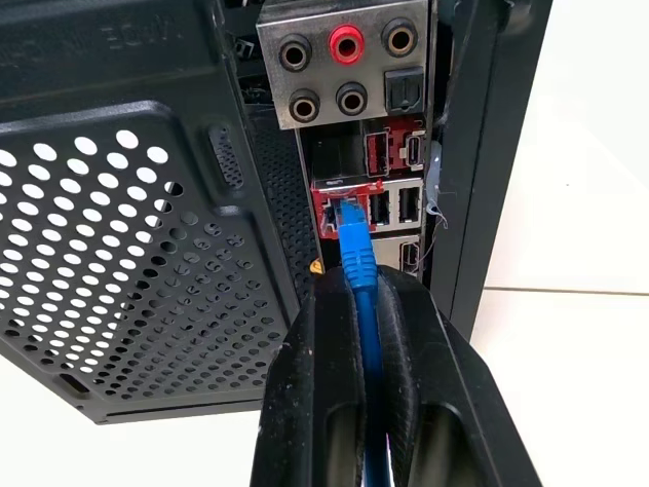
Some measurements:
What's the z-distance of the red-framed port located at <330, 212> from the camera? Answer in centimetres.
Somewhere near 12.6 cm.
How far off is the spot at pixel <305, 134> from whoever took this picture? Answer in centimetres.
Close to 12.1 cm.
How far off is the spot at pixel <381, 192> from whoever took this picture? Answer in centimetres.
Roughly 12.3 cm.
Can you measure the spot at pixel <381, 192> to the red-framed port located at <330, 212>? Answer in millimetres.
17 mm
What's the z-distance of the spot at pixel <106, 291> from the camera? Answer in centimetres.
13.9 cm.
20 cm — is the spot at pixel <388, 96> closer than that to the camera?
yes
